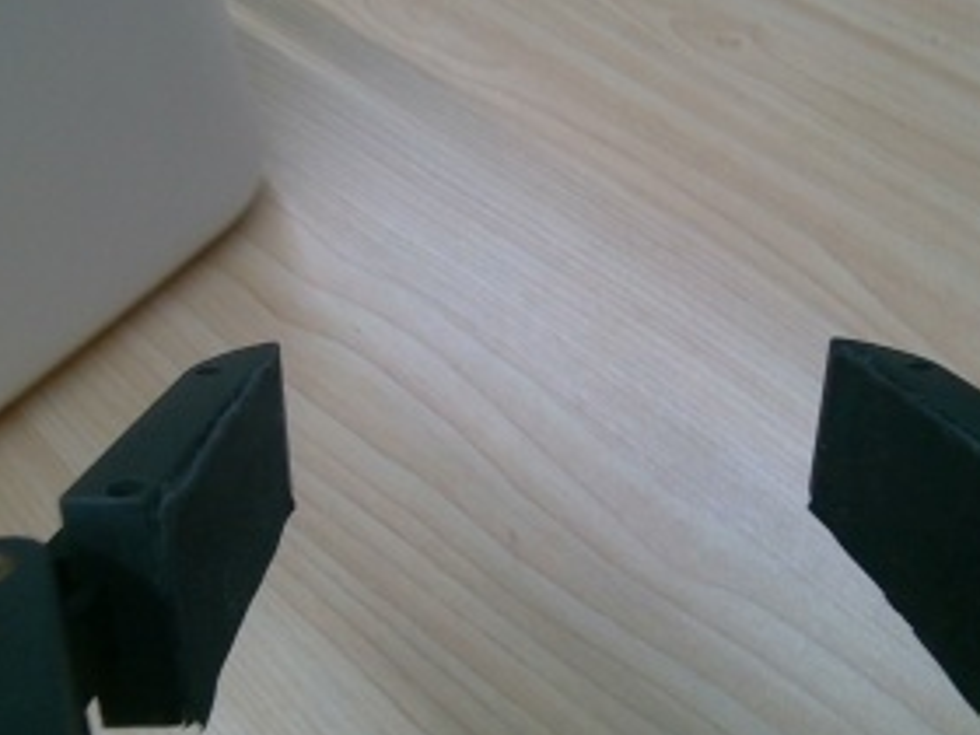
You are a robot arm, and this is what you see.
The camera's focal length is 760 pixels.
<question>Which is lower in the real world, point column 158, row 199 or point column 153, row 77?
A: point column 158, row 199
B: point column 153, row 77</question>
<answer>A: point column 158, row 199</answer>
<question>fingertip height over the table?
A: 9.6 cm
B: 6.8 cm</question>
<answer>A: 9.6 cm</answer>
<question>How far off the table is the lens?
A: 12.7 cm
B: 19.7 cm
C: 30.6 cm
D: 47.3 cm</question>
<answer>B: 19.7 cm</answer>
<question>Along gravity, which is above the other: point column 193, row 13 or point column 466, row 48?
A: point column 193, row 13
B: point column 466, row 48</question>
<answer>A: point column 193, row 13</answer>
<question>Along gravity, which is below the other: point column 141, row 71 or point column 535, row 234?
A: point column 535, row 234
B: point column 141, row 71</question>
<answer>A: point column 535, row 234</answer>
